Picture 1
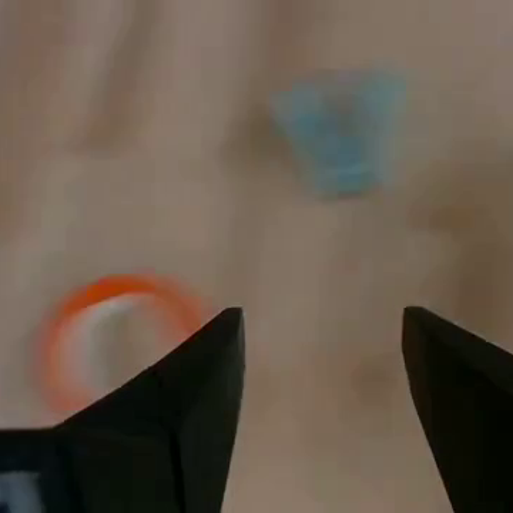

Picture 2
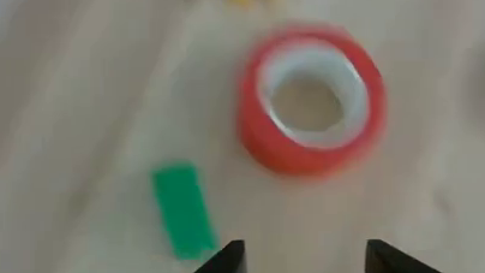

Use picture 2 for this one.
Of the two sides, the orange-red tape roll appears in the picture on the right.
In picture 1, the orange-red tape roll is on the left.
